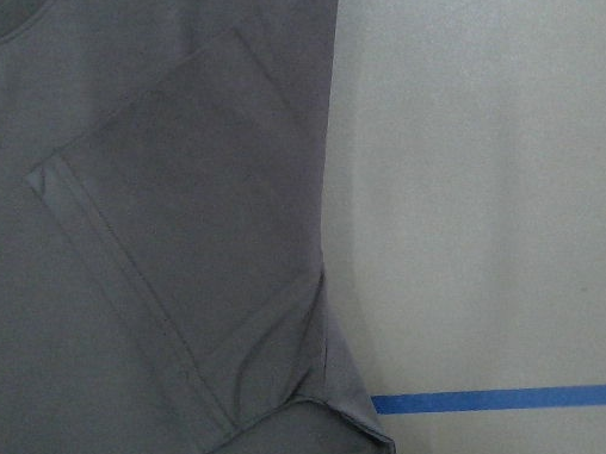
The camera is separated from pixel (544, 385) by 11 inches.
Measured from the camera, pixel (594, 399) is 10 inches away.
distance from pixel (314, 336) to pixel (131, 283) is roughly 4 inches
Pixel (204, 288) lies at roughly 11 inches from the camera.
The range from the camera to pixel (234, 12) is 11 inches.
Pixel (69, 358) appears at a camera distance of 12 inches.
